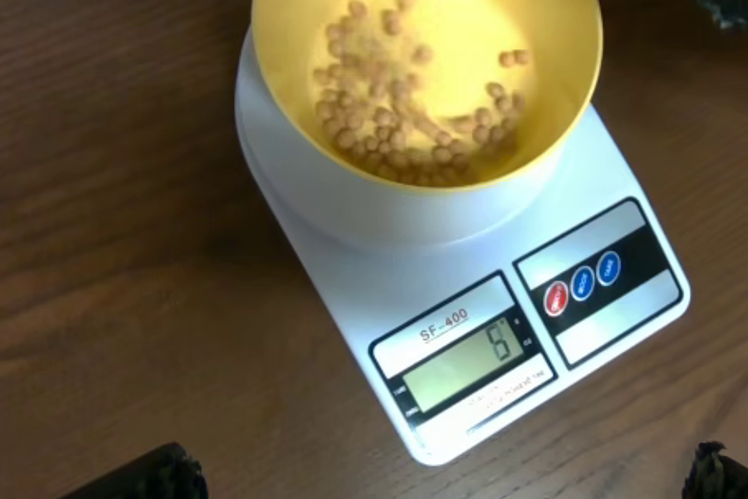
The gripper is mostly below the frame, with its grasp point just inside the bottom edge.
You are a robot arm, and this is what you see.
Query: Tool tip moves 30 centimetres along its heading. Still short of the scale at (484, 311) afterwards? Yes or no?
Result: no
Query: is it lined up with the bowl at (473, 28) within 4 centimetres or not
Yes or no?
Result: no
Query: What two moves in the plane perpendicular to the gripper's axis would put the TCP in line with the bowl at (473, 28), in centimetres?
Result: right: 1.0 centimetres, up: 7.4 centimetres
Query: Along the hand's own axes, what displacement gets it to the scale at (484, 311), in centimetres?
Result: right: 1.5 centimetres, down: 3.8 centimetres, forward: 13.7 centimetres
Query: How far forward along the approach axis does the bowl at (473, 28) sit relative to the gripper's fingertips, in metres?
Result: 0.180 metres
